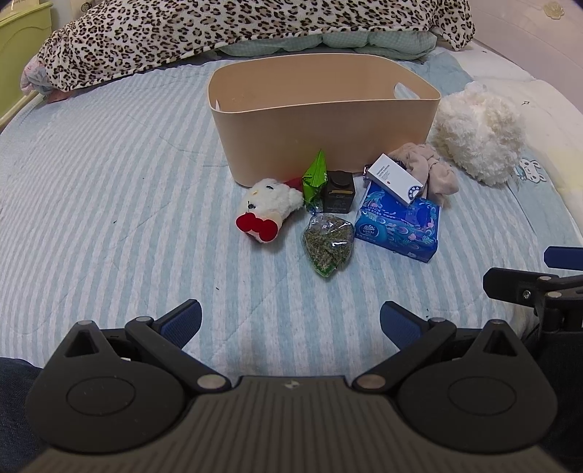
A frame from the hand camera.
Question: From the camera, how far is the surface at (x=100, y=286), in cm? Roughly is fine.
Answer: 26

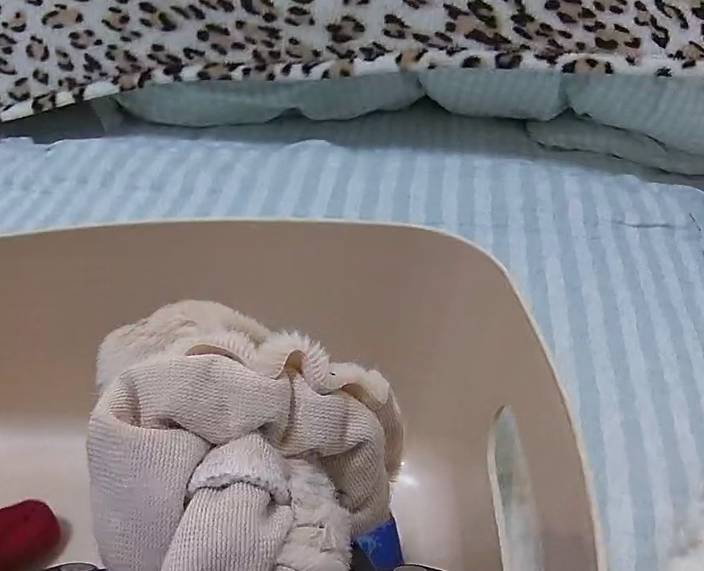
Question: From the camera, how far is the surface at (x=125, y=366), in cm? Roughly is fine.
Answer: 11

